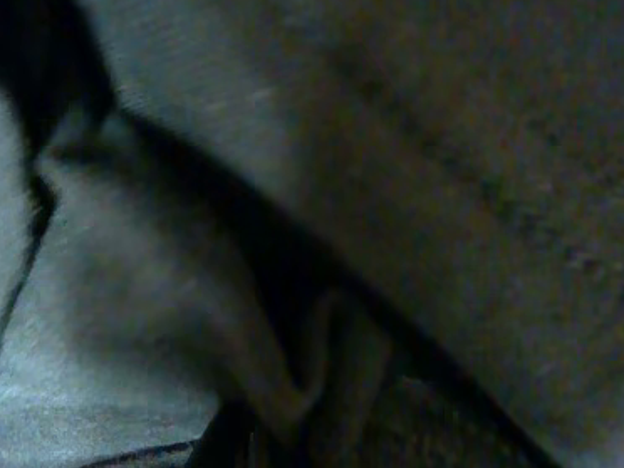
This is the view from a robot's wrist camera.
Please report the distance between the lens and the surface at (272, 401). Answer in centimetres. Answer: 9.7 cm
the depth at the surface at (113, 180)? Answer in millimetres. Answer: 96 mm
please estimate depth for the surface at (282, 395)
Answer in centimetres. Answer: 9.8 cm
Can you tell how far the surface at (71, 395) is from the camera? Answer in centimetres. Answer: 10.4 cm
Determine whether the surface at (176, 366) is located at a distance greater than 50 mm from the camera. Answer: yes
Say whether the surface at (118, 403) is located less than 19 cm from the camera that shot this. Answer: yes
